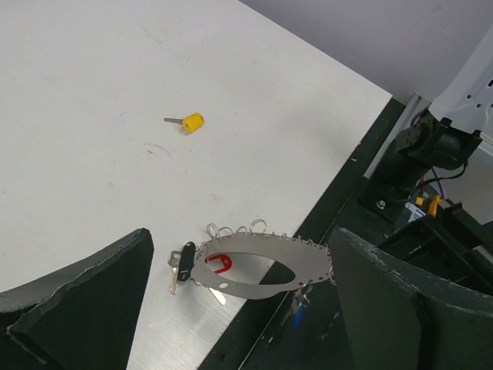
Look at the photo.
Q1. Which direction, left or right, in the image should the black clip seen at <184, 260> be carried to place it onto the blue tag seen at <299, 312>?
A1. right

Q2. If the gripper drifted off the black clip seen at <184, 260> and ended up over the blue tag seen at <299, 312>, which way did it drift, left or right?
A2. right

